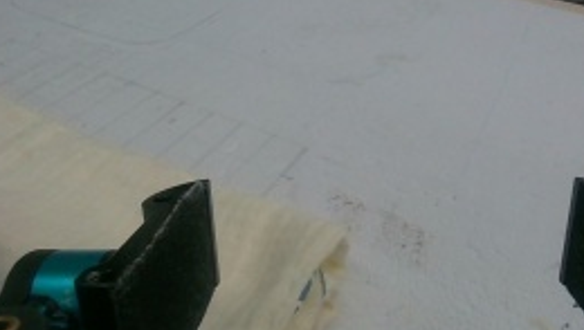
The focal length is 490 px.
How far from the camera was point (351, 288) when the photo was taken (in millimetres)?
184

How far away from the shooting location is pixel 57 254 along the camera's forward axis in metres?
0.084

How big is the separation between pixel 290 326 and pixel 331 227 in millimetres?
40

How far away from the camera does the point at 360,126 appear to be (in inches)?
10.27

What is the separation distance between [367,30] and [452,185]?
6.34 inches

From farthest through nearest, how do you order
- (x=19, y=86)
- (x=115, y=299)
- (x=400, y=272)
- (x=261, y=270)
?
(x=19, y=86), (x=400, y=272), (x=261, y=270), (x=115, y=299)

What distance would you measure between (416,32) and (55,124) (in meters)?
0.238

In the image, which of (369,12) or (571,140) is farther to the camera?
(369,12)

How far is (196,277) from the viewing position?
9.7 cm

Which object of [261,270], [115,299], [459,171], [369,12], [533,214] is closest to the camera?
[115,299]

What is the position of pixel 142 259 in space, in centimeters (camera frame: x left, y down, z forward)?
(2.3, 1.5, 7.8)

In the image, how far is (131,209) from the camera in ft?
0.632

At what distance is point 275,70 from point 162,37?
0.280 ft

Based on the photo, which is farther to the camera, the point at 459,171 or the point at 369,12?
the point at 369,12

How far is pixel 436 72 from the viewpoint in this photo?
304mm

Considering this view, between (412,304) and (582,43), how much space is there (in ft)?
0.879

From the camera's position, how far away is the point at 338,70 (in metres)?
0.304

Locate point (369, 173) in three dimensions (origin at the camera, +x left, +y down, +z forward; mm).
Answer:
(-38, 4, 233)

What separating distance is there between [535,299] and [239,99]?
183mm

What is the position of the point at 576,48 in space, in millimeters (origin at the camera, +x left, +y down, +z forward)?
(-201, -83, 331)

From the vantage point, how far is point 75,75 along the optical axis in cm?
30.0

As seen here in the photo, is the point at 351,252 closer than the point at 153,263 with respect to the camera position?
No

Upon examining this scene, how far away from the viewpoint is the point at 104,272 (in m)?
0.073
